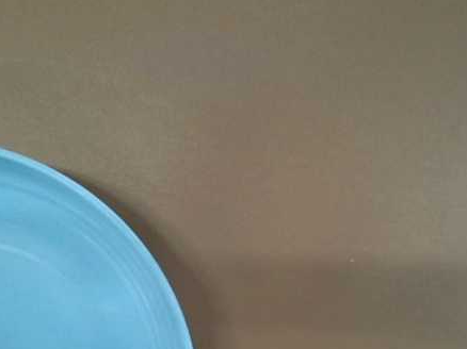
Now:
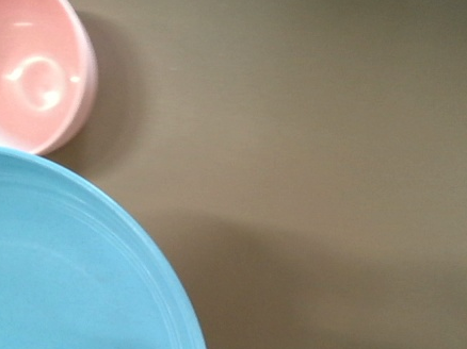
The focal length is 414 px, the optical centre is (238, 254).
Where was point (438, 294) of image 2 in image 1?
[238, 280]
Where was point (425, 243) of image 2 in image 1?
[203, 189]
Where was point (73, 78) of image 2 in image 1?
out of view
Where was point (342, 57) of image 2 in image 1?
out of view
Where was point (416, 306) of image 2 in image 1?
[203, 307]
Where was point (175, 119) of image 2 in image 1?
out of view
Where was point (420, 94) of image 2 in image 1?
out of view
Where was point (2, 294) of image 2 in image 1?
out of view
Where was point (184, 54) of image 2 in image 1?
out of view
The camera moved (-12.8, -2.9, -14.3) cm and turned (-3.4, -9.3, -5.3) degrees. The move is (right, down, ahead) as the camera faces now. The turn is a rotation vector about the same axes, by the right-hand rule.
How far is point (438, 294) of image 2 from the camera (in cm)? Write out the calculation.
In image 1: (238, 280)
Lens distortion: small
Corrected for the turn = (238, 280) rotated by (3.4, 9.3, 5.3) degrees = (304, 259)
Shift in x = 304 - 438 = -134 px
Pixels from centre = 304 - 238 = 66 px
Depth = (focal length * move right - pixels from centre * move ahead) / shift = (414 * (-12.8) - 66 * (-14.3)) / (-134) = (-5299.2 - (-943.8)) / (-134) = -4355.4 / (-134) = 32.5 cm
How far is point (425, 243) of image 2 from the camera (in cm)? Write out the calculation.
In image 1: (203, 189)
Lens distortion: small
Corrected for the turn = (203, 189) rotated by (3.4, 9.3, 5.3) degrees = (278, 164)
Shift in x = 278 - 425 = -147 px
Pixels from centre = 278 - 238 = 40 px
Depth = (focal length * move right - pixels from centre * move ahead) / shift = (414 * (-12.8) - 40 * (-14.3)) / (-147) = (-5299.2 - (-572)) / (-147) = -4727.2 / (-147) = 32.2 cm
